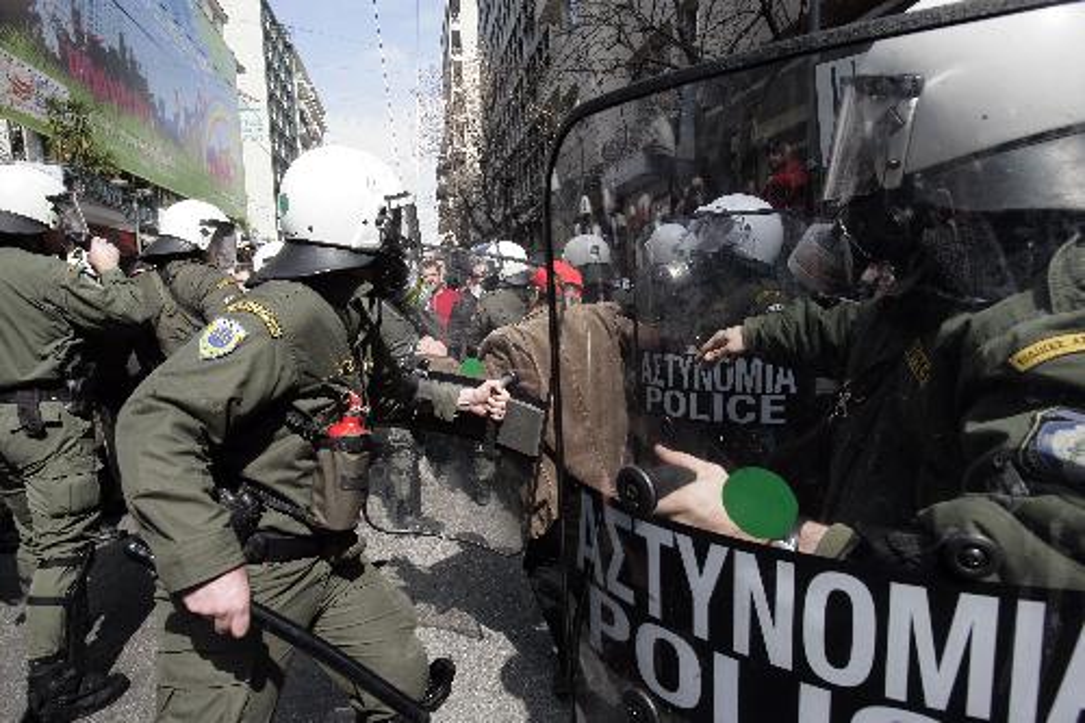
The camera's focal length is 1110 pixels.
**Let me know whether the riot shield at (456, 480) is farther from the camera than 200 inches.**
nope

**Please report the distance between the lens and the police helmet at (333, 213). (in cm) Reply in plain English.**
Relative to the camera, the police helmet at (333, 213) sits at a depth of 222.5 centimeters.

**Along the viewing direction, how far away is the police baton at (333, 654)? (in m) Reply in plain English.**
The police baton at (333, 654) appears at a camera distance of 2.126 meters.

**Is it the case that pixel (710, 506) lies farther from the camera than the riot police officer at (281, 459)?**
nope

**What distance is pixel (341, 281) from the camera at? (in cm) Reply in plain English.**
Looking through the camera, pixel (341, 281) is about 221.5 centimeters away.

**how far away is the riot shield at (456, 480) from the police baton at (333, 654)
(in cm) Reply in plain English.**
Measured point to point, the police baton at (333, 654) and the riot shield at (456, 480) are 112.7 centimeters apart.

